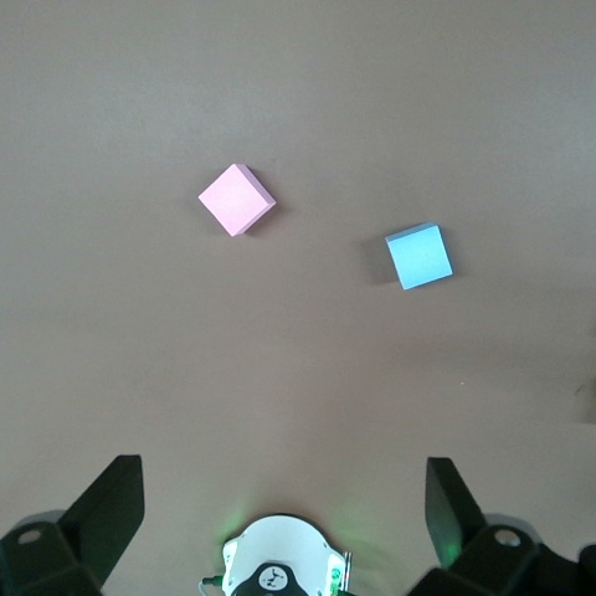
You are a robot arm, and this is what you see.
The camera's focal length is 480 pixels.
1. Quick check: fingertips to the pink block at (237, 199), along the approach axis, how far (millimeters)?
415 mm
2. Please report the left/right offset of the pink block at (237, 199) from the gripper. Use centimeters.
left: 8.0 cm
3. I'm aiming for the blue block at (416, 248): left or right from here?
right
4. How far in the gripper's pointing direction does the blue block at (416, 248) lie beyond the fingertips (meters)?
0.405 m
